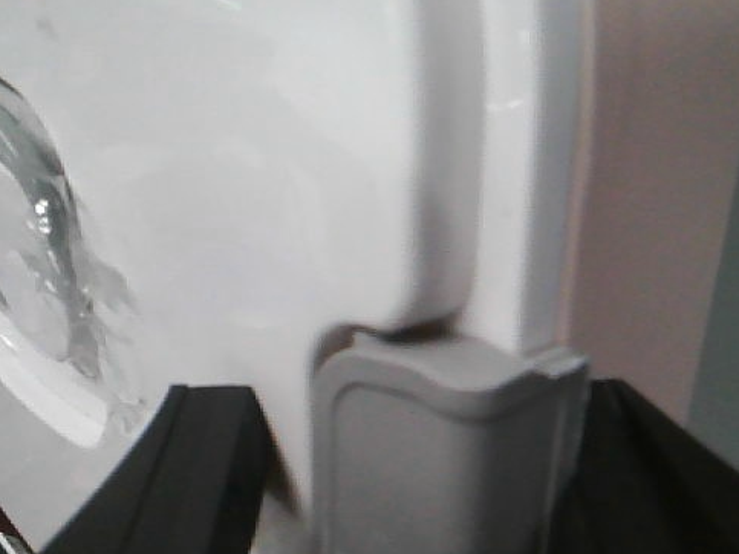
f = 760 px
(1) In three-dimensional space, how far apart are point (493, 464) and the lid near (207, 115)? Use inches. A rough figure will do.
Solution: Estimated: 2 inches.
(2) Tell me how far into the scene the lid near (207, 115) sits, measured from the camera. Use inches. A rough figure will do.
Solution: Estimated at 4 inches.
(3) Point (49, 488) is how far from the camera? Use inches. A rough figure will do.
Solution: Close to 8 inches.
(4) Looking at this photo, what's the depth of point (600, 306)? Use inches. A rough figure will do.
Solution: It's roughly 4 inches from the lens.
(5) Distance, point (600, 306) to point (89, 254)? Use inches. A rough figure will do.
Solution: About 4 inches apart.
(6) In this picture, how far from the camera is point (545, 259)? Use inches. A rough figure will do.
Solution: About 3 inches from the camera.
